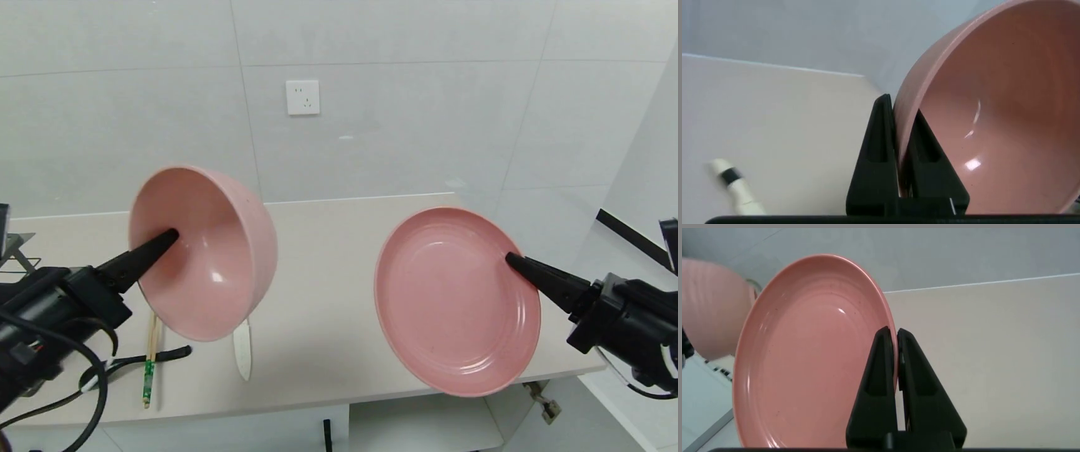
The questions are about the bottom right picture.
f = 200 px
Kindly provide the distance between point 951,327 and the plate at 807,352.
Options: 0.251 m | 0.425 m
0.425 m
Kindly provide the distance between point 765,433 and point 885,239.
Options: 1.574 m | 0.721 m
0.721 m
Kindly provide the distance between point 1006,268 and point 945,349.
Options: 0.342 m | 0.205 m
0.342 m
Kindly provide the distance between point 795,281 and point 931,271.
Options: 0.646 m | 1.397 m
0.646 m
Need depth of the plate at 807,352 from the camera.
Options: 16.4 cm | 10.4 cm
16.4 cm
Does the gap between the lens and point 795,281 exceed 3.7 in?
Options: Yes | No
Yes
